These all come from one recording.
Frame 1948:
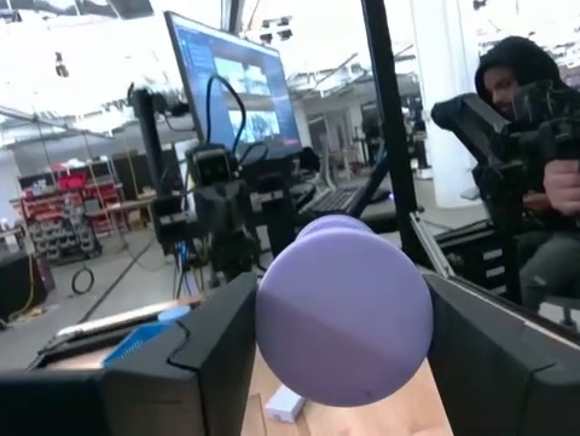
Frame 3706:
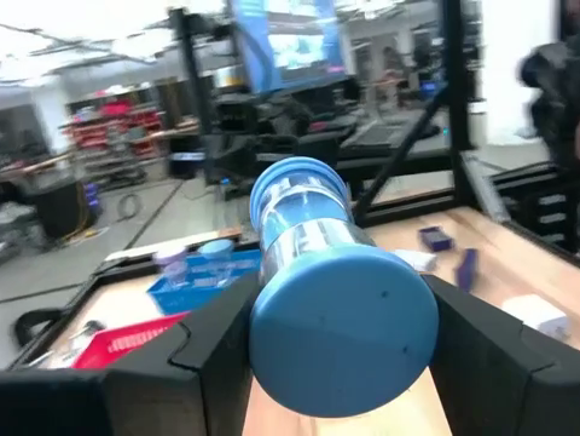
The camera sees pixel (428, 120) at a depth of 72 cm.
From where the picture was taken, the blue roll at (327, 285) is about 8 cm away.
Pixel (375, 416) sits 37 cm from the camera.
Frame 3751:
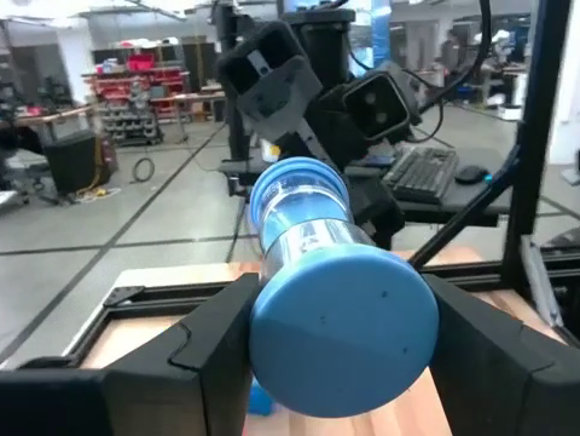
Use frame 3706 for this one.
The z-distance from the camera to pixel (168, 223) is 357 cm.
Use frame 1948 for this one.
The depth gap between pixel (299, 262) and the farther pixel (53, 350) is 59 cm.
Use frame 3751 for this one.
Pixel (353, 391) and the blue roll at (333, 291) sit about 3 cm from each other.
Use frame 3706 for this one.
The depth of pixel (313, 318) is 8 cm.
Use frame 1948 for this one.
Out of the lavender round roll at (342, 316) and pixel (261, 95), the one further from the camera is pixel (261, 95).
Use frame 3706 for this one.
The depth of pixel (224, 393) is 7 cm.
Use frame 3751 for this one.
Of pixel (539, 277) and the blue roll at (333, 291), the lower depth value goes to the blue roll at (333, 291).
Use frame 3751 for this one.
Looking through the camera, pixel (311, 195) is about 14 cm away.
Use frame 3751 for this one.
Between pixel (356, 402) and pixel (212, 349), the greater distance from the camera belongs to pixel (356, 402).
